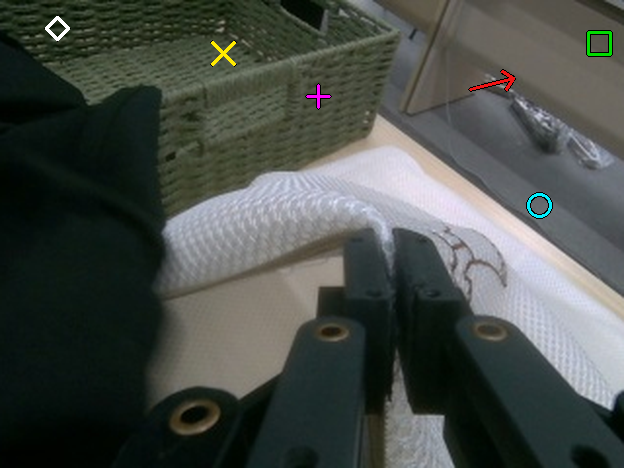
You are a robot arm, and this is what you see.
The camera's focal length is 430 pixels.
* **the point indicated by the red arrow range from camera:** 144.6 cm
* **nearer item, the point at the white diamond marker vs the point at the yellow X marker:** The point at the white diamond marker
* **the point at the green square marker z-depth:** 120.2 cm
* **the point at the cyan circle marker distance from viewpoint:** 163.3 cm
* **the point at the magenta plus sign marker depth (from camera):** 38.4 cm
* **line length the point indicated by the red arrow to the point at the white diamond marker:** 143.3 cm
